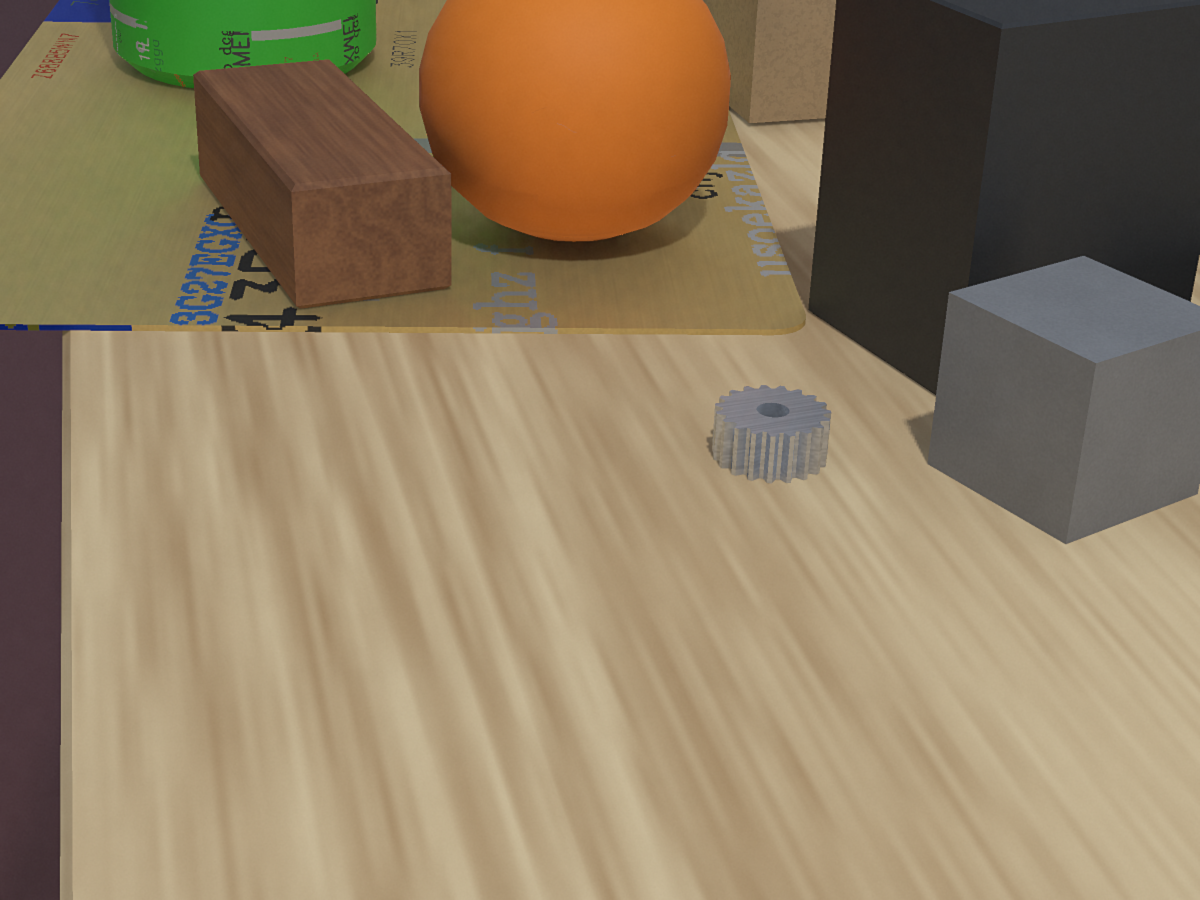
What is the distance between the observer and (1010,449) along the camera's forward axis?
38.7 cm

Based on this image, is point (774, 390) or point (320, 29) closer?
point (774, 390)

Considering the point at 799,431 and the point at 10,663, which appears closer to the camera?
the point at 799,431

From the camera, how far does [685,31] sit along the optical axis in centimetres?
47.6

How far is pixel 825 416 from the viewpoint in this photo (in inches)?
15.92

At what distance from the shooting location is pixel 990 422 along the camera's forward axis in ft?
1.279

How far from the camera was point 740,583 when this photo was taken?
1.192 feet

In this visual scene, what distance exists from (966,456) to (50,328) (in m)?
0.215

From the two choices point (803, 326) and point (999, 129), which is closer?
point (999, 129)

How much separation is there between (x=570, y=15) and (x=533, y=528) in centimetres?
14.9

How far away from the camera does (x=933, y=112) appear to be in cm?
41.8

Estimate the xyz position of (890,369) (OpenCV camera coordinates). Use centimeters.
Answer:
(6.8, -1.9, 45.1)

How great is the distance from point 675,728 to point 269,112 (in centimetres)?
24.3

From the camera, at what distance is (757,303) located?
479 mm

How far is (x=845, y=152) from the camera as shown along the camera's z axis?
0.451 metres

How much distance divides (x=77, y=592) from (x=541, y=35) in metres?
0.187

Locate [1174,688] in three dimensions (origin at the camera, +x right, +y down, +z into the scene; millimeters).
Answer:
(101, 42, 337)

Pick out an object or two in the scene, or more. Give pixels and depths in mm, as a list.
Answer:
- cube [1070, 396]: 370 mm
- block [323, 183]: 454 mm
